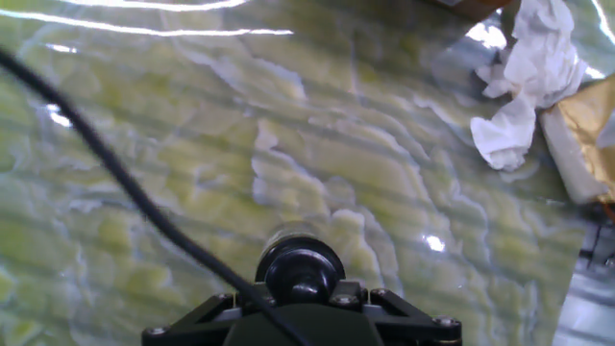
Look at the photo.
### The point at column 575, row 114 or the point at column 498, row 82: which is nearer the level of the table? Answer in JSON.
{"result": "point at column 498, row 82"}

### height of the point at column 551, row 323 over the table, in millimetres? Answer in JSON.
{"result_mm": 0}

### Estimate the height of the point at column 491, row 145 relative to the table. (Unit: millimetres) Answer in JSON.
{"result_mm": 24}

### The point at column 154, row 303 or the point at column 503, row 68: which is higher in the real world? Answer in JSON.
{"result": "point at column 503, row 68"}

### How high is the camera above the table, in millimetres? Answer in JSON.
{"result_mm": 415}

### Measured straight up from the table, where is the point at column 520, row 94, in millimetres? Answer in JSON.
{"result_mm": 27}

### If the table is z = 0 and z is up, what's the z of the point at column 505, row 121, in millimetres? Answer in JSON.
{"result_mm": 15}

